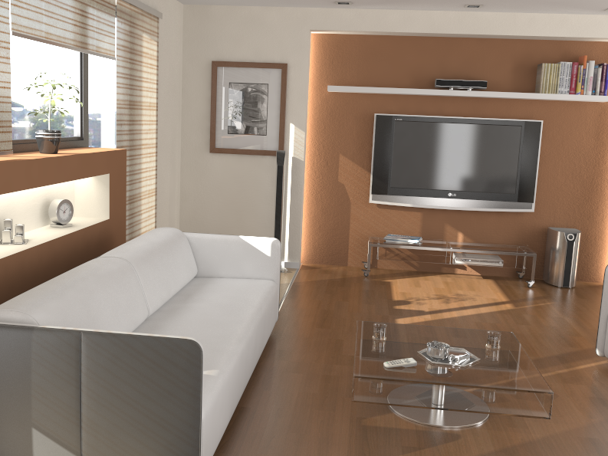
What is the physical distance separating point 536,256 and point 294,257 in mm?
2294

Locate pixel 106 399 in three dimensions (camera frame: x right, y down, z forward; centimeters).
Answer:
(-74, 64, 252)

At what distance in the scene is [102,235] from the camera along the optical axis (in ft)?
15.0

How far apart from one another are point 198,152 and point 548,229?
11.5 feet

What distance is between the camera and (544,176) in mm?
6669

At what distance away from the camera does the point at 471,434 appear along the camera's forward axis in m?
3.30

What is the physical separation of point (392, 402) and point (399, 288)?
3.01 metres

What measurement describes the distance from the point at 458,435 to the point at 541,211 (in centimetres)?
397

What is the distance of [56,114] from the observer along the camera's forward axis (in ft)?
14.9

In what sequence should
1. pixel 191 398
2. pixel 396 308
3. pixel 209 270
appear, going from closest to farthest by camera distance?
1. pixel 191 398
2. pixel 209 270
3. pixel 396 308

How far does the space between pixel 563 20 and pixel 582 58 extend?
0.42 metres

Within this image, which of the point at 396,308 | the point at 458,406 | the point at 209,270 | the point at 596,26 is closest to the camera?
the point at 458,406

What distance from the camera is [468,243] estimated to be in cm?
668

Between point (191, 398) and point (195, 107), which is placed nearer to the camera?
point (191, 398)

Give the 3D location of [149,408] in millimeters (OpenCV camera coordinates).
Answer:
(-572, 671, 2512)

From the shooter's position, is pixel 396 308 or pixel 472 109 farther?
pixel 472 109

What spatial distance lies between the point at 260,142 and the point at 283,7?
1287 millimetres

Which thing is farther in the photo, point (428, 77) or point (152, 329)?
point (428, 77)

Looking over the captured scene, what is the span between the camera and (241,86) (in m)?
6.56

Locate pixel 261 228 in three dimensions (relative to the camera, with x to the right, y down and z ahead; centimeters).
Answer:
(-43, 1, 676)

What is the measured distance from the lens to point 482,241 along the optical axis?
22.4ft

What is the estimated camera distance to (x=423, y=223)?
22.5ft

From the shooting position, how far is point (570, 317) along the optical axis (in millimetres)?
5457
